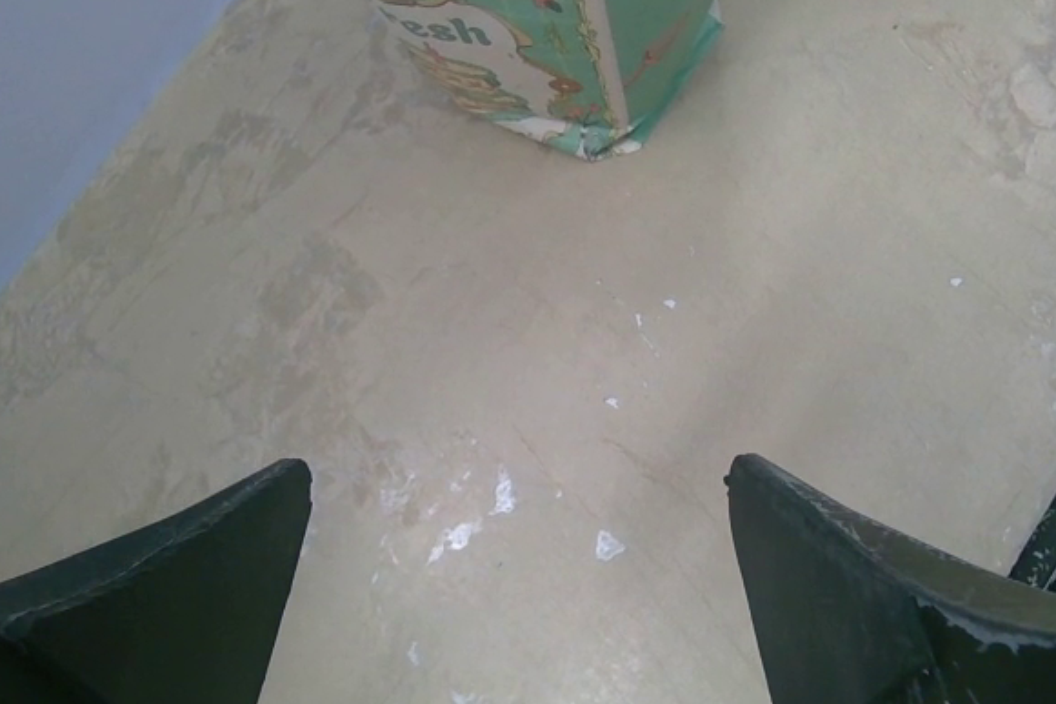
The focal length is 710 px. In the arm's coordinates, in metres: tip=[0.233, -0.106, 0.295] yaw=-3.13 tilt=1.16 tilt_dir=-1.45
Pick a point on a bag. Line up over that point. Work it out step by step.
Bag: pixel (560, 28)
Going straight down, the gripper lands at: (659, 543)
Gap right in the picture ~ -0.020 m
Gap up in the picture ~ 0.238 m
Picture right, in the arm's axes = (cos(yaw), sin(yaw)) = (cos(-3.13), sin(-3.13)) = (-1.000, -0.012)
Picture up, in the arm's axes = (-sin(yaw), cos(yaw)) = (0.012, -1.000)
Move = gap right * picture right + gap up * picture up = -0.020 * (-1.000, -0.012) + 0.238 * (0.012, -1.000) = (0.023, -0.238) m
New position = tip + move = (0.233, -0.106) + (0.023, -0.238) = (0.256, -0.344) m
Distance to move = sqrt(0.023**2 + (-0.238)**2) = 0.239 m
Already lined up (within 0.02 m)? 0.239 >= 0.02, so no
